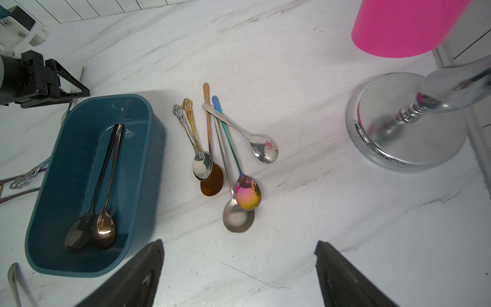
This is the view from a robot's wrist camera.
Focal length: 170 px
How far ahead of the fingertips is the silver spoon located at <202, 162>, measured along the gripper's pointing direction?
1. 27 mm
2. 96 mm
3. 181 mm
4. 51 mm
3
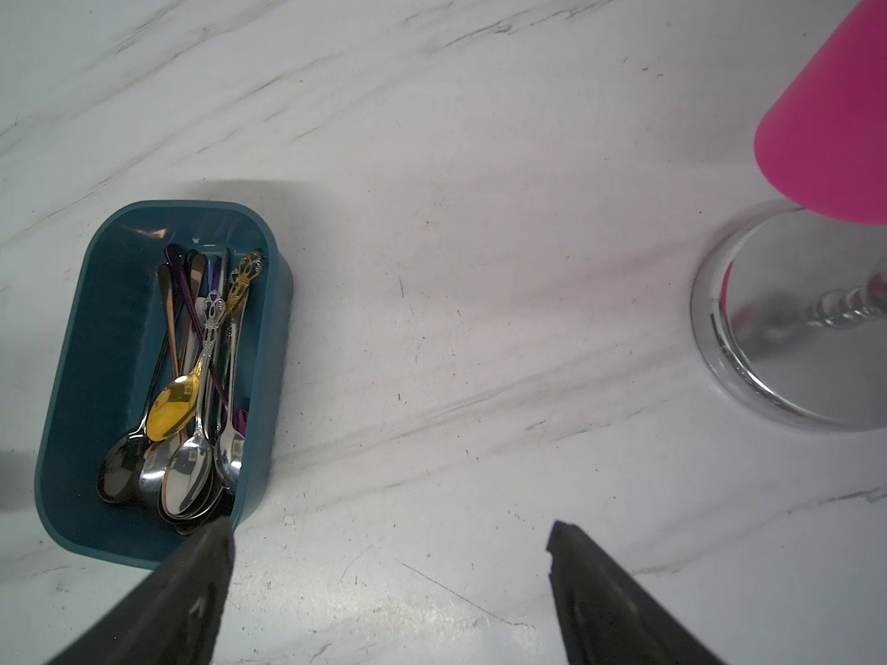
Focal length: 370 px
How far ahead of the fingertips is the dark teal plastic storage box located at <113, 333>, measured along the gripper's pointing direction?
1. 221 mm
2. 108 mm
1
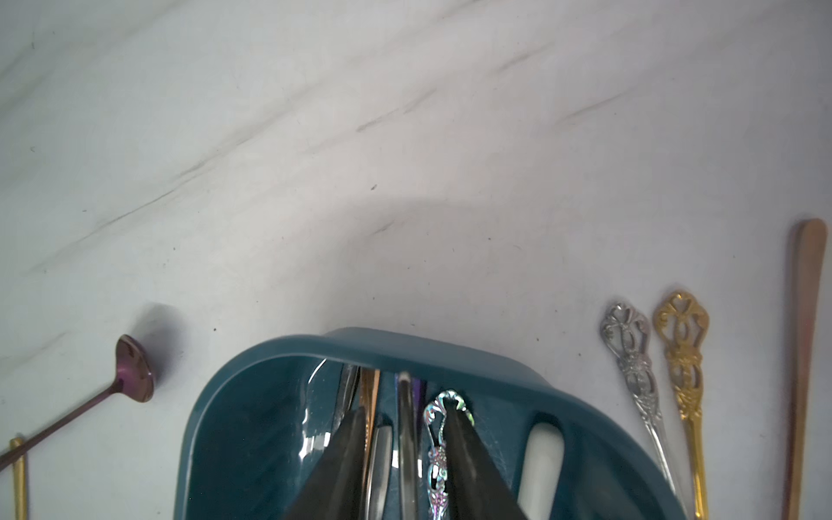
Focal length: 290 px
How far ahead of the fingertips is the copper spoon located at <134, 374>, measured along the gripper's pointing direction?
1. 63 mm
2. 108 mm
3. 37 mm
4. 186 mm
1
